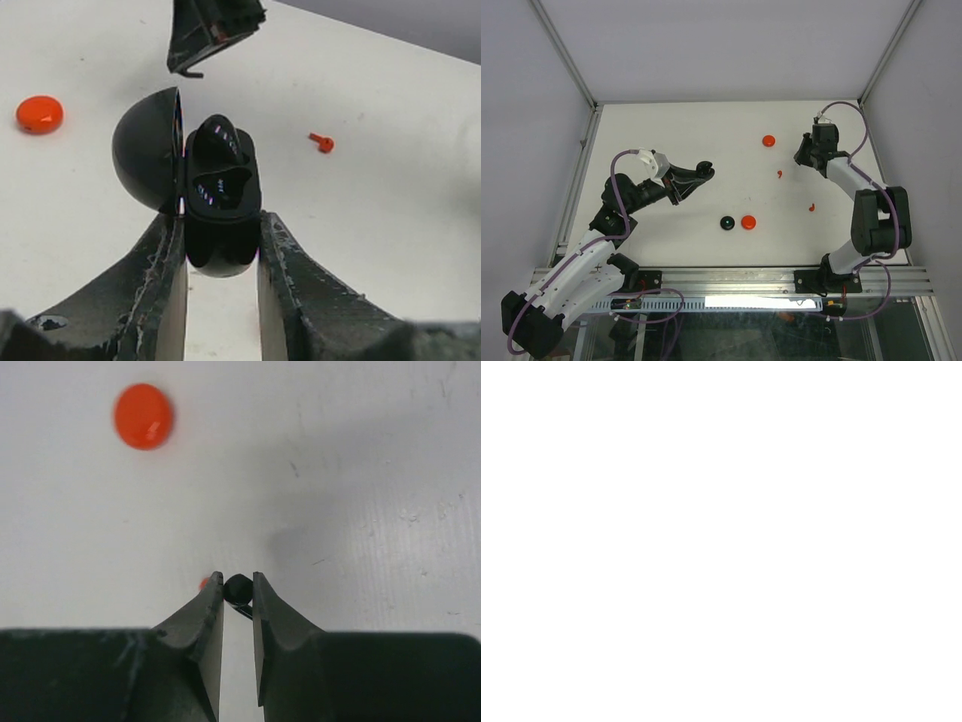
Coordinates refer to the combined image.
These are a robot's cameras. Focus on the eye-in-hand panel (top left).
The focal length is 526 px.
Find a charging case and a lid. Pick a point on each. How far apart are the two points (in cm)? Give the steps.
Charging case: pixel (221, 186), depth ≈ 13.4 cm
Lid: pixel (146, 150), depth ≈ 13.0 cm
Gap in the image plane ≈ 2.1 cm
Depth gap = 13.4 − 13.0 = 0.4 cm
Total distance = √(gap in the image plane² + depth gap²) = √(2.1² + 0.4²) = 2.1 cm
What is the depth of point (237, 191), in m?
0.134
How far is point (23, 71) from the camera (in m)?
0.638
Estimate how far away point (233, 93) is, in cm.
64.0
